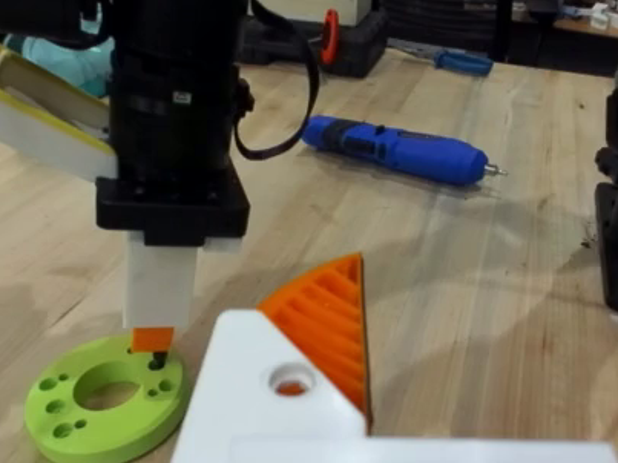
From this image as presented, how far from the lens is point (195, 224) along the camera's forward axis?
0.848ft

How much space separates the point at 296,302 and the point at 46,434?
9.39 inches

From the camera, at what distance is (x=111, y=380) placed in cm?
36.0

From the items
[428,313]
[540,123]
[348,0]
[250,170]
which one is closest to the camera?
[428,313]

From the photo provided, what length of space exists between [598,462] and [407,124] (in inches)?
25.58

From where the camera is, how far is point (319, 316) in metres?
0.133

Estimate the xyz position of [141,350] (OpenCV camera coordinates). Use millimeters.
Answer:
(-94, 68, 326)

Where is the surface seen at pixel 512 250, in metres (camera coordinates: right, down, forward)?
(0.179, 0.017, 0.475)

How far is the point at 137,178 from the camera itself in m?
0.263

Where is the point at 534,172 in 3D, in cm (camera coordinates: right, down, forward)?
(24.8, -6.5, 59.5)

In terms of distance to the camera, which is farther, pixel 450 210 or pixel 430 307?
pixel 450 210

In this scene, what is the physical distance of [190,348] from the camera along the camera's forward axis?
389mm

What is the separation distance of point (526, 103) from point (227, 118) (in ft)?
2.013

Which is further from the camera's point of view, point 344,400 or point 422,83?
point 422,83

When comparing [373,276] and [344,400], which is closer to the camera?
[344,400]

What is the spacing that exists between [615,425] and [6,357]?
393 mm

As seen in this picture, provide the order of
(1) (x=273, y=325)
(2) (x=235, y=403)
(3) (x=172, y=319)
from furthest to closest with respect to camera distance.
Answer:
(3) (x=172, y=319) > (1) (x=273, y=325) > (2) (x=235, y=403)

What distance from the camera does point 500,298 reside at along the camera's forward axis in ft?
1.394

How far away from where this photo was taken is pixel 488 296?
16.75 inches

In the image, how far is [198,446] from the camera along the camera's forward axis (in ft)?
0.307

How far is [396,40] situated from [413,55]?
2.62 inches

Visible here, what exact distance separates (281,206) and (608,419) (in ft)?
1.088

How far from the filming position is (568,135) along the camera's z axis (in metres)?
0.675
